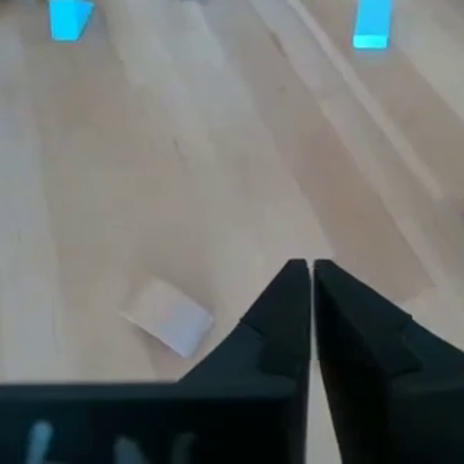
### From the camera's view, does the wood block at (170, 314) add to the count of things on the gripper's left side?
yes

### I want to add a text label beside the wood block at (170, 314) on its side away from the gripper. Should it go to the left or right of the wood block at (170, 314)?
left

